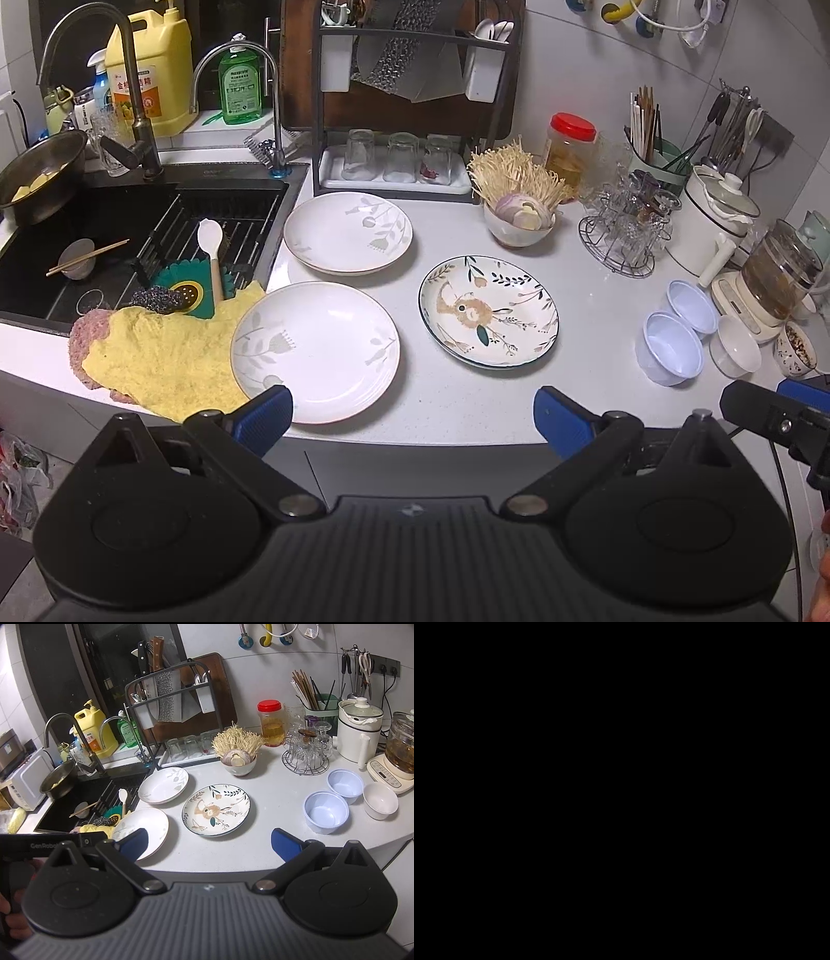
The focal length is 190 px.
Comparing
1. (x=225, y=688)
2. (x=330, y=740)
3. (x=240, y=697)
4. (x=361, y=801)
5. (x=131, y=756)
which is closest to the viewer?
(x=361, y=801)

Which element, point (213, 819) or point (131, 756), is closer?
point (213, 819)

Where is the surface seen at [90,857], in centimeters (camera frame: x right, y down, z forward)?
(-5.6, 3.4, 7.2)

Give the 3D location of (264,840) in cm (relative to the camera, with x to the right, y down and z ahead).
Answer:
(13.0, 13.2, 42.6)

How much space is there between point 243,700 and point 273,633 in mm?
310

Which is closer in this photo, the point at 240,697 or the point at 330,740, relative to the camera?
the point at 330,740

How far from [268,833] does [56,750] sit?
4.672 ft

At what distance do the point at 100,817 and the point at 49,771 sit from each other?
2.311 ft

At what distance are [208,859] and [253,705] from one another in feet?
1.999

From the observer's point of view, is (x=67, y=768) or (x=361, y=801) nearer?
(x=361, y=801)

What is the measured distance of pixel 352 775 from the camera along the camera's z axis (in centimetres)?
45.1

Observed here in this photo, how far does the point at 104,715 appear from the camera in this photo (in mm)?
895

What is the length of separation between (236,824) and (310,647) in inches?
28.10

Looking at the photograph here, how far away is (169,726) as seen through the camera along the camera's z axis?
747 mm

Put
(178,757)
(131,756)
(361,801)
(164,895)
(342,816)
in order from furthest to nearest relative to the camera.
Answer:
(131,756)
(178,757)
(361,801)
(342,816)
(164,895)

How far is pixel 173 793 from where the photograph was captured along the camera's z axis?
634mm

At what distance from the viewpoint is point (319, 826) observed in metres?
0.366

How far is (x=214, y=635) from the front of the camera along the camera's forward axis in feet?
1.825

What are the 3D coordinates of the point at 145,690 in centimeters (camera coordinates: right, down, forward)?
(-21.6, -31.8, 56.8)

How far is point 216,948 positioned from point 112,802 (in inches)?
36.60

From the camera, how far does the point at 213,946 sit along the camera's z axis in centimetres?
3.3

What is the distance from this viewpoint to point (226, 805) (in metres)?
0.531

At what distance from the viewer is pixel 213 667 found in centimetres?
62.0
